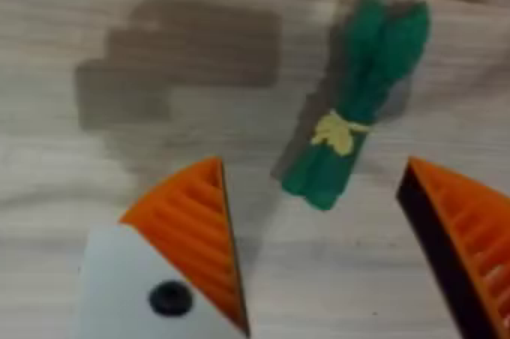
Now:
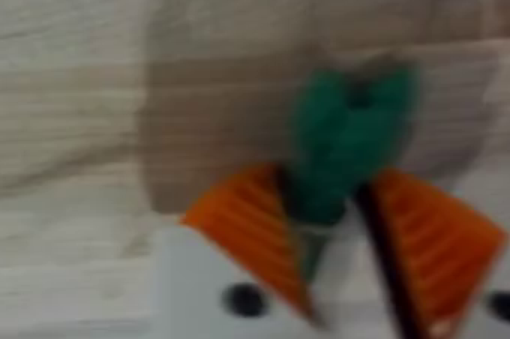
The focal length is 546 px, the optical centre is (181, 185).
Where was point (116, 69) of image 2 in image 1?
out of view
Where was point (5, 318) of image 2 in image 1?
[25, 215]
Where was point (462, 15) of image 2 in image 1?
out of view
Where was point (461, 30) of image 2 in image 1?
out of view
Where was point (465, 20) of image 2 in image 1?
out of view
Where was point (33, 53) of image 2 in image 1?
out of view
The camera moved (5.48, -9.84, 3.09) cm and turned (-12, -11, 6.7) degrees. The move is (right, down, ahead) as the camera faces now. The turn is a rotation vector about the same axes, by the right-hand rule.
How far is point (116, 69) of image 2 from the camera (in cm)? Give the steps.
In image 1: out of view, so can't triangulate
Depth ≈ 15.8 cm
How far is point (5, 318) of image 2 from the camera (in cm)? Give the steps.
In image 1: (25, 215)
Lens distortion: small
Without the rotation = (25, 215) rotated by (12, 11, -6.7) degrees = (131, 112)
Shift in y = 112 − 318 = -206 px
Pixels from centre = 112 − 185 = -73 px
Depth = (focal length × move down − pixels from centre × move ahead) ÷ shift = (546 × (-9.84) − (-73) × 3.09) ÷ (-206) = (-5372.64 − (-225.57)) ÷ (-206) = -5147.07 ÷ (-206) = 25.0 cm
